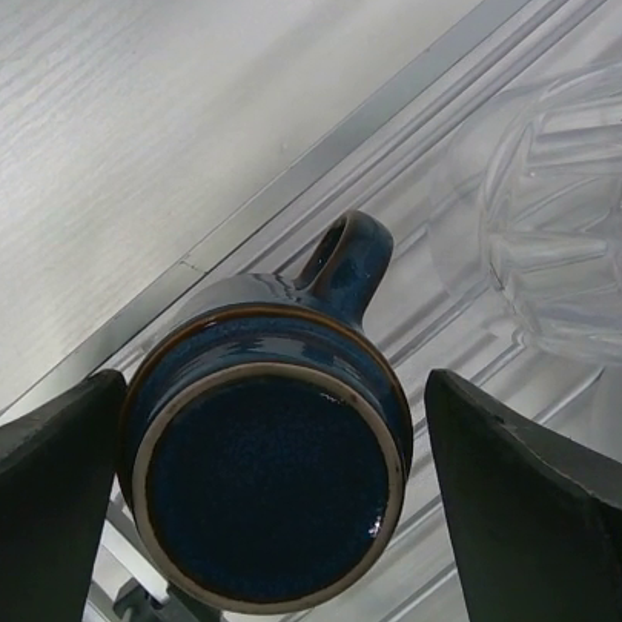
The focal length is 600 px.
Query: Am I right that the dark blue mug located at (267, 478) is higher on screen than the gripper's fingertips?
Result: no
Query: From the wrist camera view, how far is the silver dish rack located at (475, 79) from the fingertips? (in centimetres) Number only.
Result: 14.6
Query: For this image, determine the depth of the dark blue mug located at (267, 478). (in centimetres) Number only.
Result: 11.2
